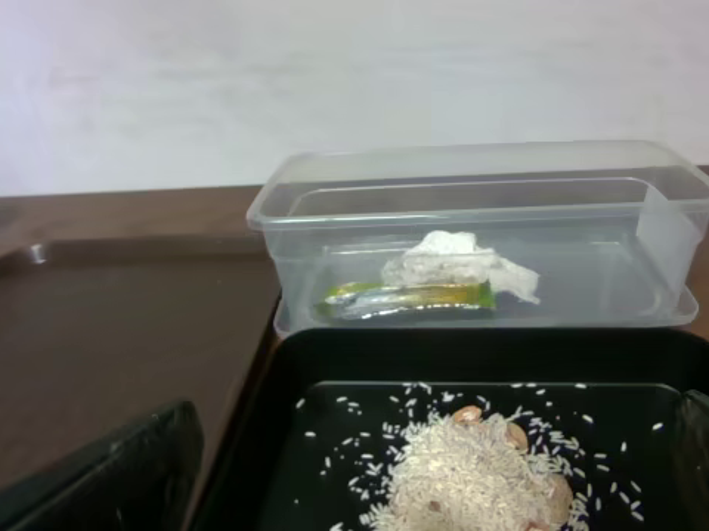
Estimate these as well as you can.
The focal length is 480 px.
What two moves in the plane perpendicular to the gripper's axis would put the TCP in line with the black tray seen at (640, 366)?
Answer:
Shift 13.7 centimetres right and 11.8 centimetres down.
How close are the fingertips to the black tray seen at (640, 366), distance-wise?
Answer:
25.8 centimetres away.
